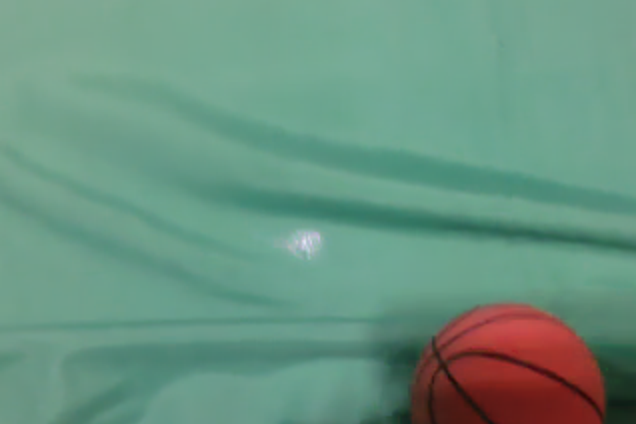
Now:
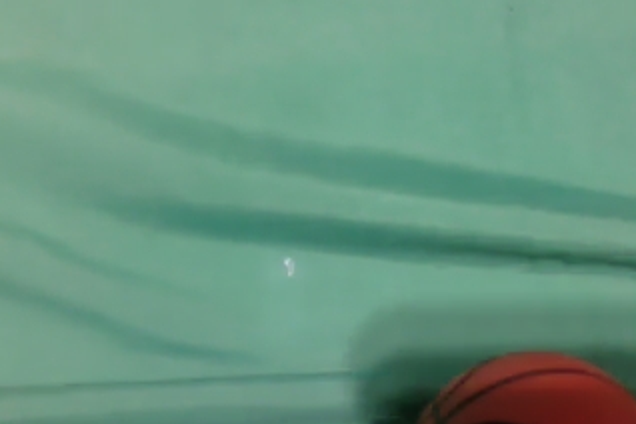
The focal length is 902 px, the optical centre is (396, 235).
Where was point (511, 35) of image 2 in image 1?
[499, 61]
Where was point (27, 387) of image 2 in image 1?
[127, 322]
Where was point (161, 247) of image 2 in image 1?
[228, 219]
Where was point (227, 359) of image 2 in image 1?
[276, 305]
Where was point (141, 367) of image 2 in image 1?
[212, 310]
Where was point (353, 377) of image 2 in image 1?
[370, 322]
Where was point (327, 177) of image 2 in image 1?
[354, 169]
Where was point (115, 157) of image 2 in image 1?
[194, 150]
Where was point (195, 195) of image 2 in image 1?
[254, 180]
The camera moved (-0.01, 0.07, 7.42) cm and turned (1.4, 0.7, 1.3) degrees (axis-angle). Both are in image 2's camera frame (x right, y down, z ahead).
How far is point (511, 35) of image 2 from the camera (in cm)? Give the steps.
Match in image 1: (499, 61)
Lens distortion: small
With the camera's turn undone = (499, 61) rotated by (-1.4, -0.7, -1.3) degrees = (484, 82)
Shift in y = 82 - 35 = 47 px
Pixels from centre = 82 - 235 = -153 px
Depth = (focal length * move down - pixels from centre * move ahead) / shift = (902 * 0.07 - (-153) * 7.42) / 47 = (63.14 - (-1135.26)) / 47 = 1198.4 / 47 = 25.5 cm
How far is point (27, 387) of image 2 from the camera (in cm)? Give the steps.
Match in image 1: (127, 322)
Lens distortion: small
With the camera's turn undone = (127, 322) rotated by (-1.4, -0.7, -1.3) degrees = (117, 351)
Shift in x = 117 - 27 = 90 px
Pixels from centre = 117 - 396 = -279 px
Depth = (focal length * move right - pixels from centre * move ahead) / shift = (902 * (-0.01) - (-279) * 7.42) / 90 = (-9.02 - (-2070.18)) / 90 = 2061.16 / 90 = 22.9 cm
